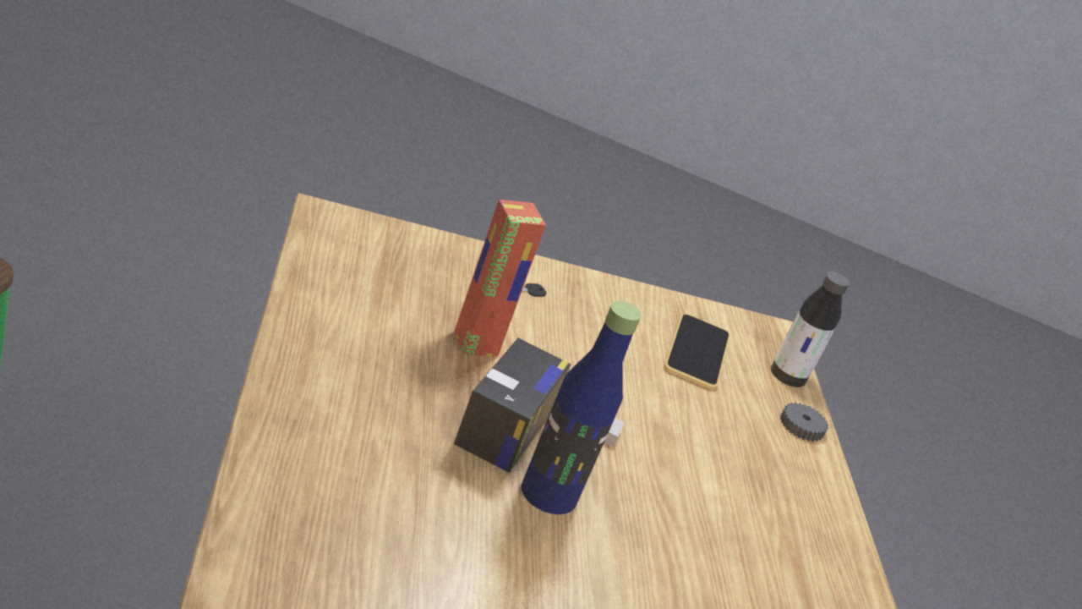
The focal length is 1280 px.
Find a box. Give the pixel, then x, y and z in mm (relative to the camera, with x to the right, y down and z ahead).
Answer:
[510, 404], at (-30, 100, 1273)

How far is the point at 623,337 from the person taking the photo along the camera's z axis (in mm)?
1175

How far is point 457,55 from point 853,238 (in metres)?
1.434

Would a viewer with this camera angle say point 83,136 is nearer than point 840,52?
Yes

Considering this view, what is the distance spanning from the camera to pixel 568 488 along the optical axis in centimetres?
125.2

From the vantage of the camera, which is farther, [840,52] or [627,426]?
[840,52]

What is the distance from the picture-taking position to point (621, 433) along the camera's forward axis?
55.77 inches

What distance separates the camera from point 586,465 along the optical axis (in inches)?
48.88

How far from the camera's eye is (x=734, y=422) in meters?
1.504

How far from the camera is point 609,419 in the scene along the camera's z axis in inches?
47.80

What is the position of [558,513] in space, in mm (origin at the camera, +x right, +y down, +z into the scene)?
(17, 208, 1270)

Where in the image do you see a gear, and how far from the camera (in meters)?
(804, 421), 1.527 meters

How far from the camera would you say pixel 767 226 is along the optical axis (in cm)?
406.5

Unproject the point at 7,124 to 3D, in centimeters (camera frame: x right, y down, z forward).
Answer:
(-132.1, -44.5, 317.0)

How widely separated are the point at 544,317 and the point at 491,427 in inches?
12.02

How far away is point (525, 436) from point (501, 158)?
8.698ft

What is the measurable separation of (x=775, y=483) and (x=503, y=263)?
0.391 metres

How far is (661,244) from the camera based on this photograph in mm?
3736

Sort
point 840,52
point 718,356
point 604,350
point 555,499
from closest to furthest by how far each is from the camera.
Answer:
point 604,350 < point 555,499 < point 718,356 < point 840,52
